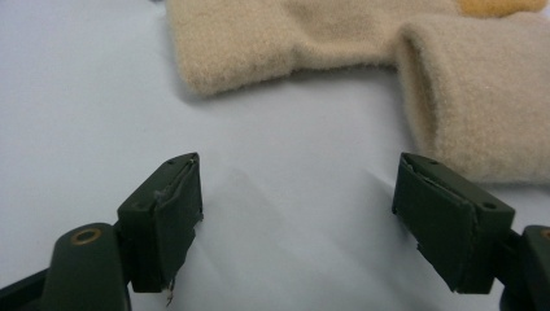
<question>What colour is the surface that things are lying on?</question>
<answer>White</answer>
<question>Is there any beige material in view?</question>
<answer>Yes, there is beige material towards the top and right of the photo.</answer>
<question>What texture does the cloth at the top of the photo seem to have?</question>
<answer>It looks soft and fuzzy, like fleece or felted wool.</answer>
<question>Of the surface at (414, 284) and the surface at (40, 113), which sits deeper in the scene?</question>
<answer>The surface at (40, 113).</answer>
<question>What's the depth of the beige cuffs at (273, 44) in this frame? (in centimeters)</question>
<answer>12.3 cm.</answer>
